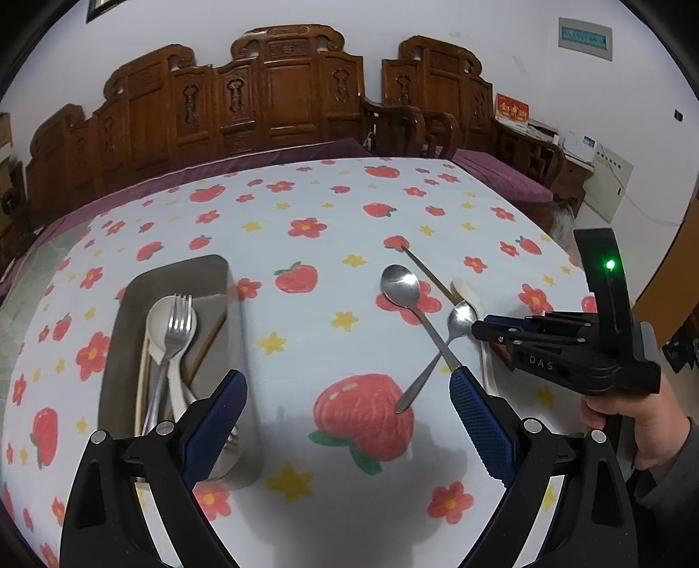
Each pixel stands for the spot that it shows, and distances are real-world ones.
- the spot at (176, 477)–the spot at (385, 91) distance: 146 cm.
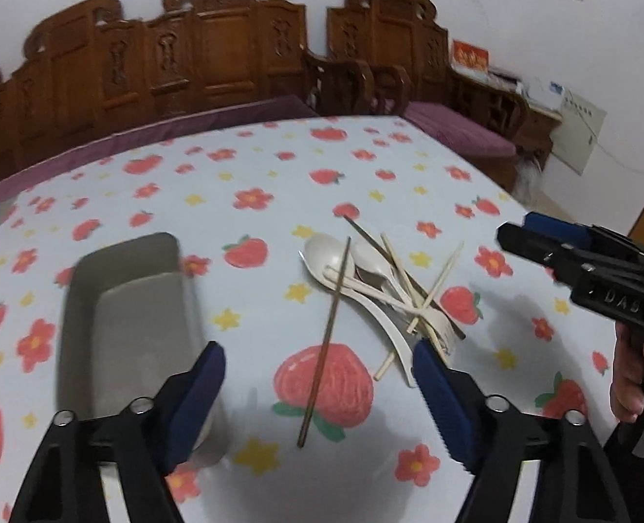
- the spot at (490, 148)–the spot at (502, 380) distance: 104 cm.
